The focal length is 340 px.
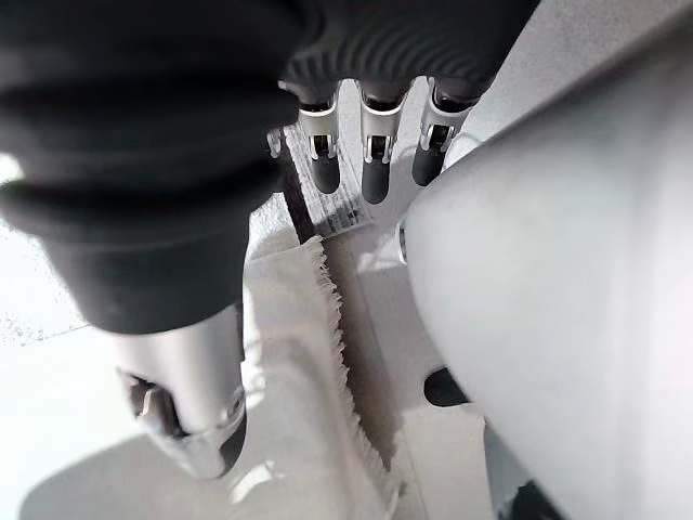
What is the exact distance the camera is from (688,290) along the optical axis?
7.1 centimetres

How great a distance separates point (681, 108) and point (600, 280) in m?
0.039

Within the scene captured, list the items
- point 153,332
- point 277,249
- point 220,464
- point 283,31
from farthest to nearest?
point 277,249 → point 220,464 → point 153,332 → point 283,31

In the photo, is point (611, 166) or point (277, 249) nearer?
point (611, 166)

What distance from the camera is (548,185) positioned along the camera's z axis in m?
0.090

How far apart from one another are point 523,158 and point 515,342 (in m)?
0.053

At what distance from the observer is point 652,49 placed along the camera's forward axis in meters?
0.081

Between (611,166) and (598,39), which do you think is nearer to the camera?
(611,166)

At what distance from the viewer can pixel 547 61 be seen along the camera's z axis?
1.829 feet

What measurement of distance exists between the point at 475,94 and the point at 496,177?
0.130 feet

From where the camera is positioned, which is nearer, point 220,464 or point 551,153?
point 551,153

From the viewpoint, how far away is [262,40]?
6.1cm

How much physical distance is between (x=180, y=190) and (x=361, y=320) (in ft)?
1.882

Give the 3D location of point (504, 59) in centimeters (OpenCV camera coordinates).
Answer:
(4.8, -6.0, 9.5)

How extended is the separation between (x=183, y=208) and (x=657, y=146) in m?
0.102

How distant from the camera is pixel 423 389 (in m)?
0.643

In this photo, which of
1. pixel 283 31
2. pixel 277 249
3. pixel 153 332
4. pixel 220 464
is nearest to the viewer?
pixel 283 31

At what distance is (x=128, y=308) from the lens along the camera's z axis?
81 mm

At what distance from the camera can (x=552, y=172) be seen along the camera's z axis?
0.089 m

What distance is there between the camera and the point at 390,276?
24.32 inches

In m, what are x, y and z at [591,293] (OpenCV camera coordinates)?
(0.064, 0.004, 0.083)

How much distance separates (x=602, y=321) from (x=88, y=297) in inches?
4.77

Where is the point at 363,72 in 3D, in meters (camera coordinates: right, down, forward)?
(0.009, -0.053, 0.089)
